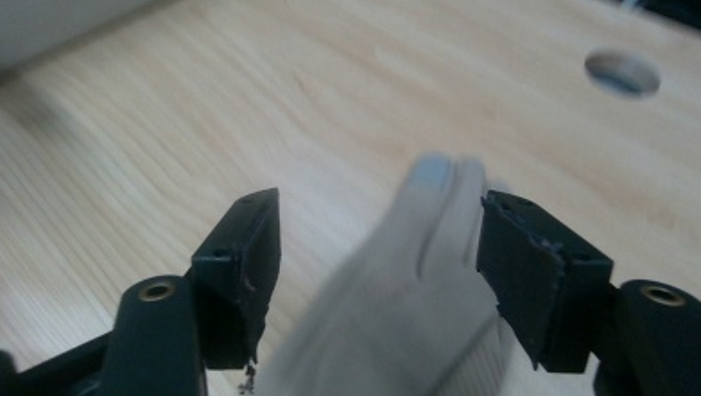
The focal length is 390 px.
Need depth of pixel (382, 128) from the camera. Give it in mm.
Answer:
Approximately 243 mm.
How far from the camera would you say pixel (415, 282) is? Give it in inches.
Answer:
Approximately 7.4 in.
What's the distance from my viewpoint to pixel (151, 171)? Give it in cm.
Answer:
Approximately 21.9 cm.
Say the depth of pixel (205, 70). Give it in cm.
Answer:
Approximately 26.7 cm.
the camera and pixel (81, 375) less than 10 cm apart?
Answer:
Yep.
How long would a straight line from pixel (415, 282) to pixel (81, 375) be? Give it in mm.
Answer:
Approximately 146 mm.
